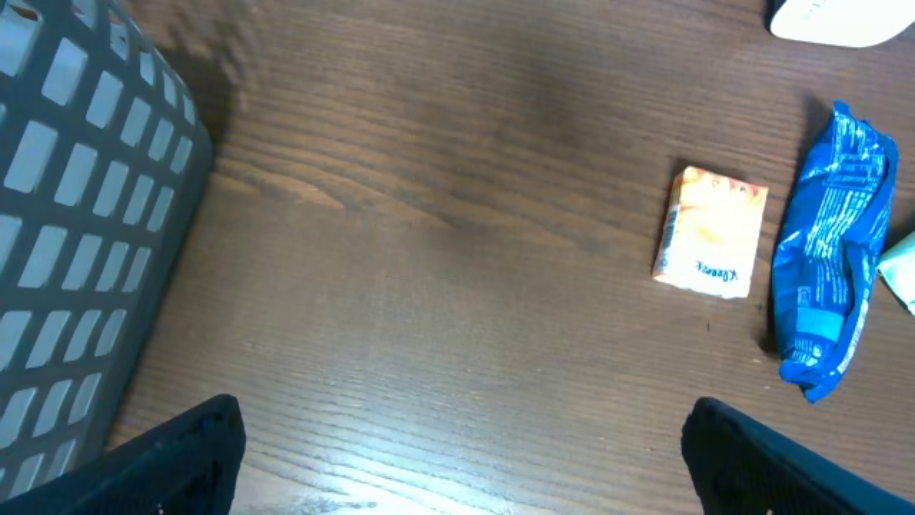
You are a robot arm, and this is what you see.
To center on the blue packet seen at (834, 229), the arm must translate right.
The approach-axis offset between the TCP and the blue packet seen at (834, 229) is 208 millimeters.
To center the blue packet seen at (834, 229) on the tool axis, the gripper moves 243 millimeters to the right and 42 millimeters down.
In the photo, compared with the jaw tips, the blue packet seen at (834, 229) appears higher.
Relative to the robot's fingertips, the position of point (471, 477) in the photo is lower.
